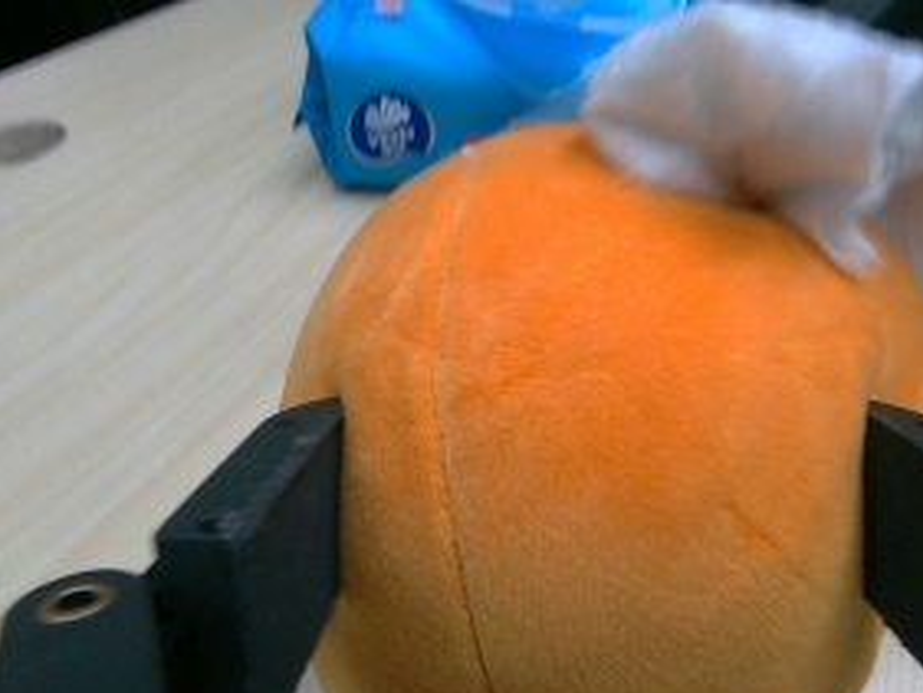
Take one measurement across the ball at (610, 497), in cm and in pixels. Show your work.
True size: about 7.7 cm
Endpoints: (287, 380), (858, 588)
Size in the image = sqrt((858 - 287)^2 + (588 - 380)^2) = 608 px
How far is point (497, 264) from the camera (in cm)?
8.4
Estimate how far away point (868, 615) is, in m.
0.089
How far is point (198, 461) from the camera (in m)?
0.210
